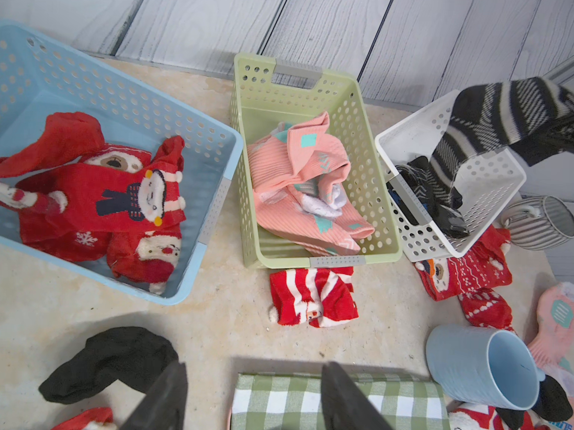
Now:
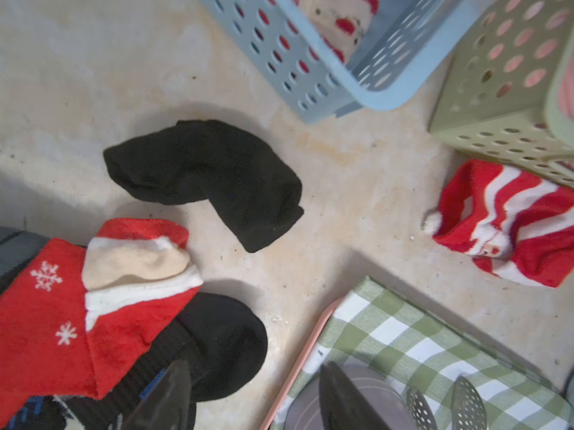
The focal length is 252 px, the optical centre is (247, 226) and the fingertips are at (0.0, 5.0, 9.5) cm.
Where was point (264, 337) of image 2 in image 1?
out of view
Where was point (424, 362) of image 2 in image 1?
[318, 410]
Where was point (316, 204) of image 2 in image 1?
[196, 341]
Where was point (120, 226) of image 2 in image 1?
out of view
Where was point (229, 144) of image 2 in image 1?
[122, 339]
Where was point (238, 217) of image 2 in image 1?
[140, 381]
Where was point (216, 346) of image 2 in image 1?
out of view
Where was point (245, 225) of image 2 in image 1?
[146, 384]
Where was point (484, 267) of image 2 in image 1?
[316, 325]
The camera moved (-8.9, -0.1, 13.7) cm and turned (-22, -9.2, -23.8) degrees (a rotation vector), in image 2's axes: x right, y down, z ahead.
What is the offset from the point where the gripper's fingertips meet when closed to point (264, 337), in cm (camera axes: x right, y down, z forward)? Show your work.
Same point in image 1: out of view, so can't triangulate
Depth ≈ 18.2 cm
Right of the camera ≈ 1.2 cm
Down from the camera ≈ 7.5 cm
From the fingertips = (right, down, depth) - fingertips = (1.2, 7.5, 18.2) - (0.0, 5.0, 9.5) = (1.2, 2.5, 8.7) cm
If I closed now, would that point be between the fingertips? no
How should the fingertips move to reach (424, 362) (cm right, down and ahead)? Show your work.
Same point in image 1: (318, 410)
Lens distortion: small
Without the rotation = (318, 410) rotated by (22, 9.2, 23.8) degrees = (294, 312)
Shift in x = 294 - 424 = -130 px
Pixels from centre = 294 - 247 = 47 px
Depth = (focal length * move right - pixels from centre * move ahead) / shift = (252 * (-8.9) - 47 * 13.7) / (-130) = (-2242.8 - 643.9) / (-130) = -2886.7 / (-130) = 22.2 cm
Right of the camera ≈ 15.6 cm
Down from the camera ≈ 11.2 cm
From the fingertips = (right, down, depth) - fingertips = (15.6, 11.2, 22.2) - (0.0, 5.0, 9.5) = (15.6, 6.2, 12.7) cm
If I closed now, would that point be between the fingertips? no
